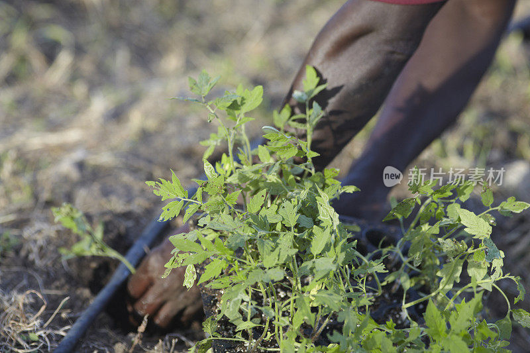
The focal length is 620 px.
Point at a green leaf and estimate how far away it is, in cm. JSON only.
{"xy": [434, 321], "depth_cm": 61.7}
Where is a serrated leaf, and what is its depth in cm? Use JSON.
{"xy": [450, 274], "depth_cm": 69.5}
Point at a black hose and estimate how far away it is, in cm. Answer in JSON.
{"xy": [119, 277], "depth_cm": 90.4}
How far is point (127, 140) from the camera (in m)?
1.324
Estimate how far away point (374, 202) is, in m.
0.997
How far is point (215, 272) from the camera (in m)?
0.641
